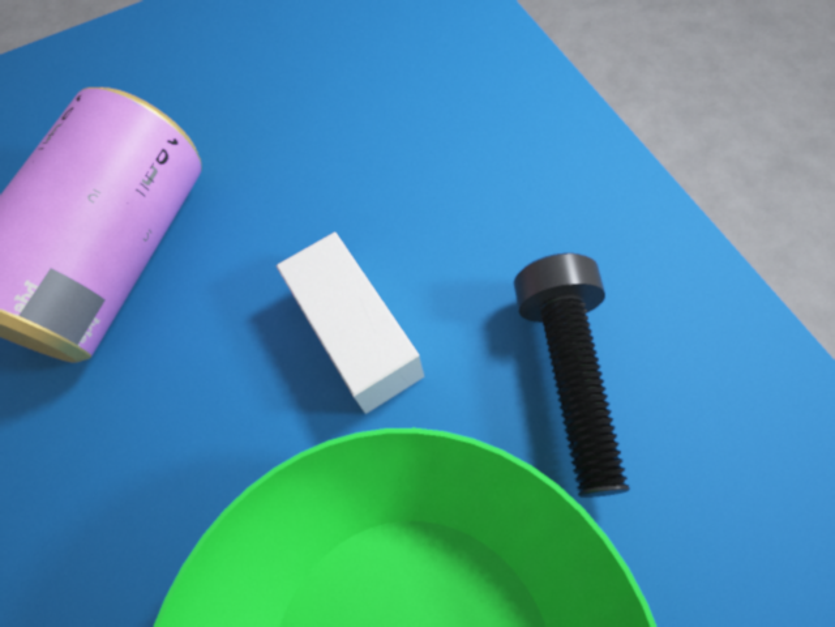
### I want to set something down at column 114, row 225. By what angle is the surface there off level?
65 degrees

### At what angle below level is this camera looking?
64 degrees

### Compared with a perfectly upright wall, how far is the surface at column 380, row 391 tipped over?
0 degrees

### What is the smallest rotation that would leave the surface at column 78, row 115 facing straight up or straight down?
6 degrees

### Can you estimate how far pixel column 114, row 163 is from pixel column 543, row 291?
20.2cm

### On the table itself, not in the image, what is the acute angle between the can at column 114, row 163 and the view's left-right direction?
72 degrees

